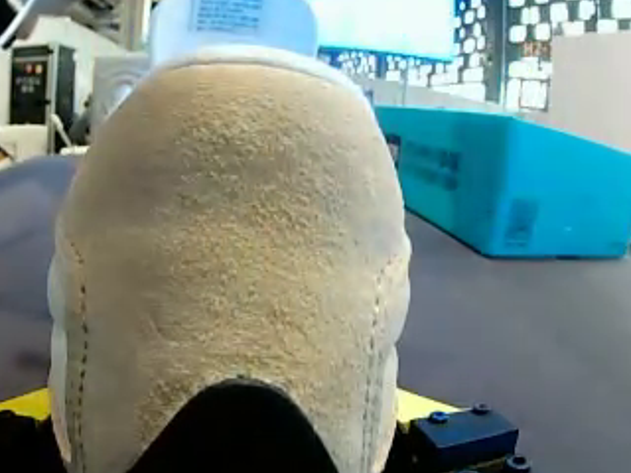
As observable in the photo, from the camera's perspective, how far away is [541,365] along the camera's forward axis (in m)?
0.213

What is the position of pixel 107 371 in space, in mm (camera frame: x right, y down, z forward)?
(-37, 25, 66)

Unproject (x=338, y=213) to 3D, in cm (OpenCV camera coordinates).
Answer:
(0.5, -0.4, 8.2)

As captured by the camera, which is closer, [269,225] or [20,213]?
[269,225]

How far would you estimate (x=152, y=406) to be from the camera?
0.210ft

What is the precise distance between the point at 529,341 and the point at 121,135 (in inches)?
10.22

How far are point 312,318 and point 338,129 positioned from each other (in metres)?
0.038

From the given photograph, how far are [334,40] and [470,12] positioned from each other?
5557mm

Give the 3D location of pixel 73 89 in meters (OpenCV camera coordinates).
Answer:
(-2.688, -1.721, 3.950)

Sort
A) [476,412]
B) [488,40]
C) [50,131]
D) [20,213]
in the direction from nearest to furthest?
[476,412]
[20,213]
[50,131]
[488,40]

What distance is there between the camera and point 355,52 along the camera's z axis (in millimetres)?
1633

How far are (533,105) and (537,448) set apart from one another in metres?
6.417

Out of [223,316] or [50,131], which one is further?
[50,131]

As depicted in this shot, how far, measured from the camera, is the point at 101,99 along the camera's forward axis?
2.698 metres

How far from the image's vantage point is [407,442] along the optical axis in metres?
0.088

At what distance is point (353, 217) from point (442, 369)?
0.153 meters

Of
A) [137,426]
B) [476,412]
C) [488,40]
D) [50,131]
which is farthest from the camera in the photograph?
[488,40]

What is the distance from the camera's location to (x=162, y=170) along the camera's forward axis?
2.85 inches

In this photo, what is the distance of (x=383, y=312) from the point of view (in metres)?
0.085

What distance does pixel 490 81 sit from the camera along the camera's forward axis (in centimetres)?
584.1

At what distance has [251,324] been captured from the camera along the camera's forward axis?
0.071 m

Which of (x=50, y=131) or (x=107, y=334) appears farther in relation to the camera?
(x=50, y=131)
